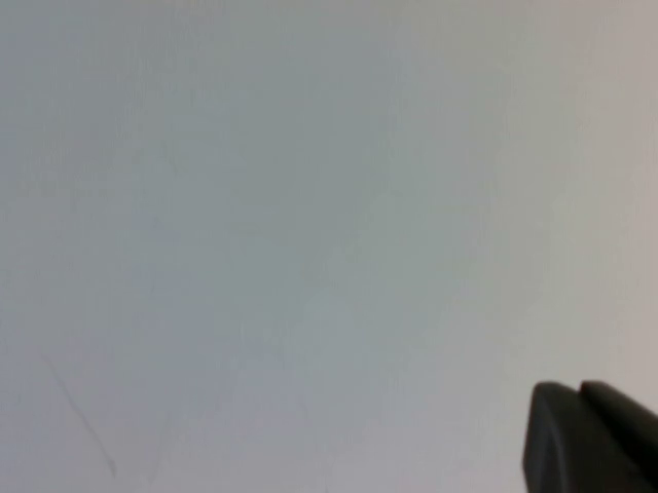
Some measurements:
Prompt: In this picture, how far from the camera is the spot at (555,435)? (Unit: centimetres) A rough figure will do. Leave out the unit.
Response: 10

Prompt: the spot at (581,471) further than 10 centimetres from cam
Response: No.

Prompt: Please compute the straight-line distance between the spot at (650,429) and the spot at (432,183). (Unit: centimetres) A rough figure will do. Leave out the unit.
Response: 25

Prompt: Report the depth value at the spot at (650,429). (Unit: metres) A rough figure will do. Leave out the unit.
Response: 0.10

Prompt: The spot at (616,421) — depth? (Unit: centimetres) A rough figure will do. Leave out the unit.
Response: 10

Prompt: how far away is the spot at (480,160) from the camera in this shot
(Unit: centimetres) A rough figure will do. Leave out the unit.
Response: 33

